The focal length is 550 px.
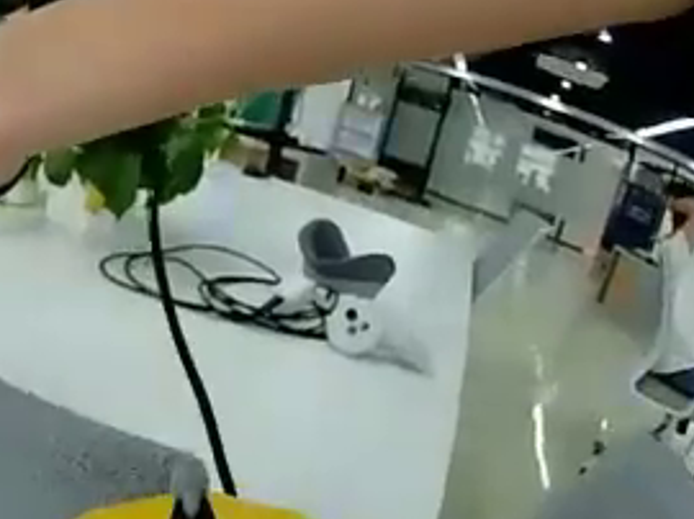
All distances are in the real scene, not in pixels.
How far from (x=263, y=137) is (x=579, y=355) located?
302.2 centimetres

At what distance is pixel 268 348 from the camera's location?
587mm

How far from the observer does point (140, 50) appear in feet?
0.503

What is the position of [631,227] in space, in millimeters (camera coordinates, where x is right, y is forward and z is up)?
(3350, 5710, 344)

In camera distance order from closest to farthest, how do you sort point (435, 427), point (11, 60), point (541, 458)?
point (11, 60)
point (435, 427)
point (541, 458)

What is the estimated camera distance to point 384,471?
1.431 feet

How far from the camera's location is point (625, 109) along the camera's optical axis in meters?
5.806

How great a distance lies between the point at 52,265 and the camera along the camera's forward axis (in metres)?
0.582

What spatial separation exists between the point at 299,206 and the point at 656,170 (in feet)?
18.828

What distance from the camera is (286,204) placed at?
1.448 meters

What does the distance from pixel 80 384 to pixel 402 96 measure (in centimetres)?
642.8

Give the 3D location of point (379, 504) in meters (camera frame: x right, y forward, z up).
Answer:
(0.032, 0.391, -0.187)

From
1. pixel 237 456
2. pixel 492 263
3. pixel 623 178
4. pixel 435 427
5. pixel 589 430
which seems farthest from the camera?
pixel 623 178

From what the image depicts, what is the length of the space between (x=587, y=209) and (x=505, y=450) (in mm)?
4479

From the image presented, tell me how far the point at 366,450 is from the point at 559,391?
114.16 inches

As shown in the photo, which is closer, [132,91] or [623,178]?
[132,91]

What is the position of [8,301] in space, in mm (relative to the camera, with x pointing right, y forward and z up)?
(-330, 462, -44)

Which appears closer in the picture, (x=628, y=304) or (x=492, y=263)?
(x=492, y=263)

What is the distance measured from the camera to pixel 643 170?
5682 mm

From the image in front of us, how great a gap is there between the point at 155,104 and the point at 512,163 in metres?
6.390

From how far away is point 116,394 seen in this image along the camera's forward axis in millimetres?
402

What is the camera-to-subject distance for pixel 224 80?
0.542 feet

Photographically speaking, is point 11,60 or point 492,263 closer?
point 11,60
